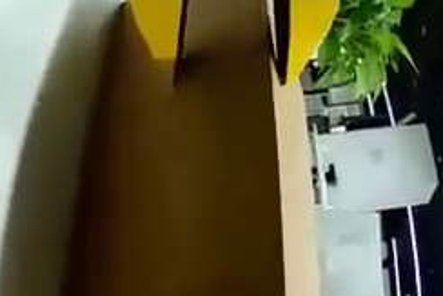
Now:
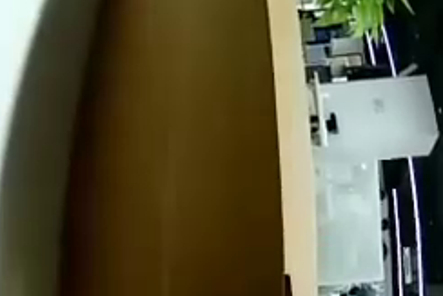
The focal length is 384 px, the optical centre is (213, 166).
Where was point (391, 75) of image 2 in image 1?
[389, 125]
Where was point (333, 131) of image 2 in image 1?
[332, 183]
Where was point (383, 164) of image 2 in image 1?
[383, 215]
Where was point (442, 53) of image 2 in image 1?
[440, 100]
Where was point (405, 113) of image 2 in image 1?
[404, 163]
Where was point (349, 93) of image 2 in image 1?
[348, 144]
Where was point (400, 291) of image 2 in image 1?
out of view
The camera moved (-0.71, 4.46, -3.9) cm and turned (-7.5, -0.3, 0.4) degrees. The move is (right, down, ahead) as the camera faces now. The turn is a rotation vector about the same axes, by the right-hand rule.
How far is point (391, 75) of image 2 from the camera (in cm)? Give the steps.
In image 1: (389, 125)
Lens distortion: too large to triangulate
Depth: about 503.8 cm
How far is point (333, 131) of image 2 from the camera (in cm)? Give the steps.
In image 1: (332, 183)
Lens distortion: too large to triangulate
Depth: about 544.6 cm
